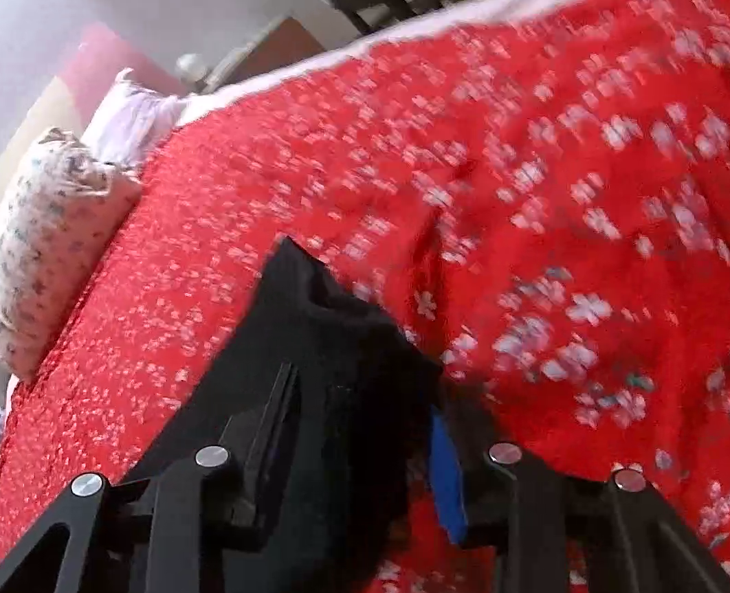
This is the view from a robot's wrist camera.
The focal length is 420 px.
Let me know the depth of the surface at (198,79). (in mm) Somewhere near 1488 millimetres.
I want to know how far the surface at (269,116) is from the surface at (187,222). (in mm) Looks like 169 millimetres.
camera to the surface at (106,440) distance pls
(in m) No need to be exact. Roughly 0.33 metres from the viewpoint.
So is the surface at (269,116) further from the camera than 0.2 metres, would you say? Yes
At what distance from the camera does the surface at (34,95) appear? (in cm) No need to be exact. That's 121 centimetres.
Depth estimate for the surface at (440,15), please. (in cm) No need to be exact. The depth is 33 centimetres.
